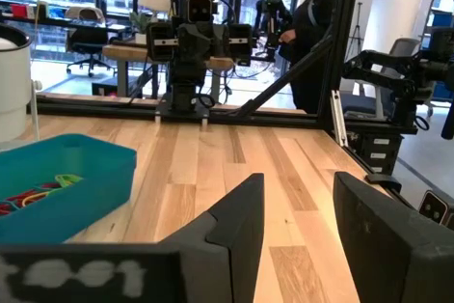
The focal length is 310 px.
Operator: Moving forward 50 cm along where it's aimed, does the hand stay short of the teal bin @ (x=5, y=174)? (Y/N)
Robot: N
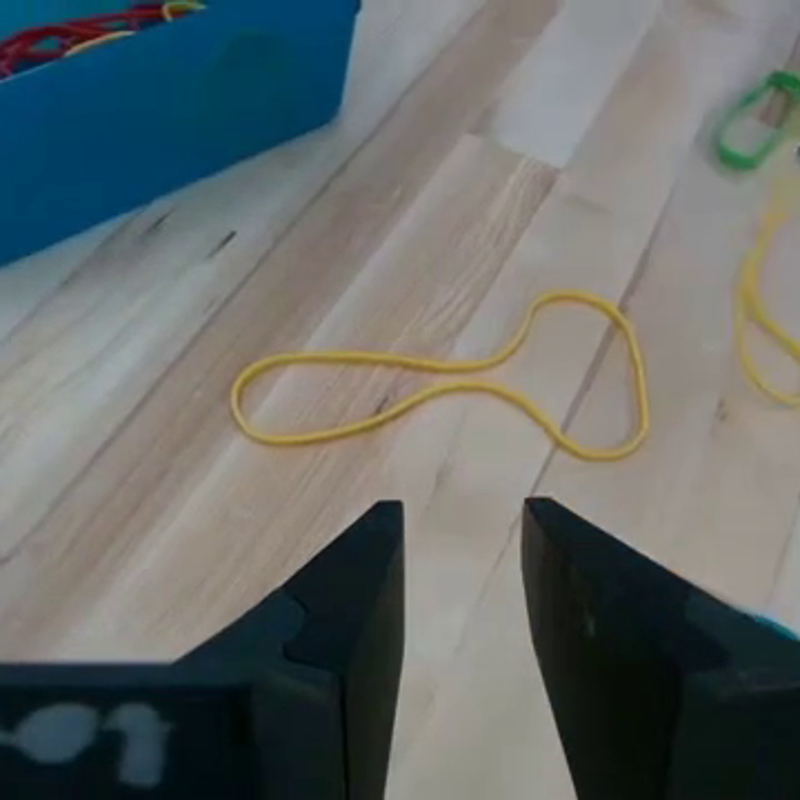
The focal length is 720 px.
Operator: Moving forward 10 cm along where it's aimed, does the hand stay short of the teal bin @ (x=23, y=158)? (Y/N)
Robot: Y
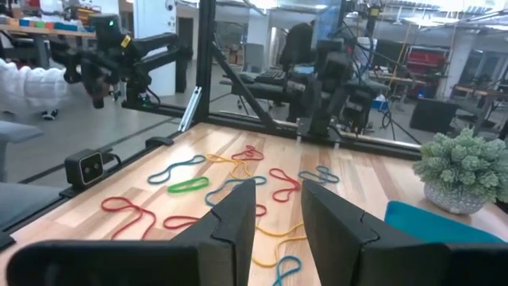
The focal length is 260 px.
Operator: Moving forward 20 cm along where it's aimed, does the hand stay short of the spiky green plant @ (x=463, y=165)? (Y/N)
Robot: Y
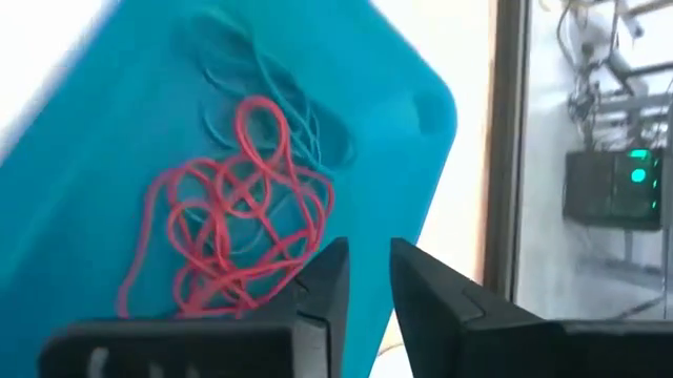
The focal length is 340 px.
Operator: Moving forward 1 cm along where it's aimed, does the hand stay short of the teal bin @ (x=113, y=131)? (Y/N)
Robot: Y
